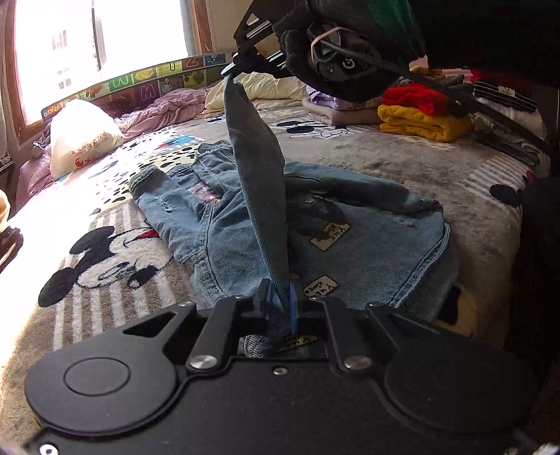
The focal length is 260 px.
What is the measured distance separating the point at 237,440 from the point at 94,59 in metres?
2.023

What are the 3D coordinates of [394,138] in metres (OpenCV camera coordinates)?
(0.230, -0.176, 0.472)

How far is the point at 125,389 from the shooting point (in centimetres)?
4.4

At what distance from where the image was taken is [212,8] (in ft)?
4.397

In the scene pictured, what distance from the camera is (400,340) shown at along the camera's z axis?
0.065m

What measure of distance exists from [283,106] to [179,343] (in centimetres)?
106.7

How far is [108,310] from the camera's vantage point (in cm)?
17.3

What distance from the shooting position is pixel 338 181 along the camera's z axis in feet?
0.840

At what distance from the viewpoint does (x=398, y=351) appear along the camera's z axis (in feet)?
0.197

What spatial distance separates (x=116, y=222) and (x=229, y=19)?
6.208 feet

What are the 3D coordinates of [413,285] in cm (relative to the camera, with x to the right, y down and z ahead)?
(8.3, 3.8, 14.6)

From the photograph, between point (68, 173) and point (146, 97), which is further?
point (146, 97)

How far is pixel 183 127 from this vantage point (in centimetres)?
101.3

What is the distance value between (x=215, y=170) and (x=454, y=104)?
464 millimetres

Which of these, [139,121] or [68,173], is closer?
[68,173]

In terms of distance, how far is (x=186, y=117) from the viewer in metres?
1.218

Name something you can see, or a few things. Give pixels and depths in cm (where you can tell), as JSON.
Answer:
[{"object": "cartoon-print bed blanket", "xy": [104, 252], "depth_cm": 24.5}, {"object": "white plastic bag", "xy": [82, 137], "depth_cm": 82.4}, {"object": "dark sleeve", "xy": [490, 31]}]

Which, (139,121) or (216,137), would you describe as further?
(139,121)
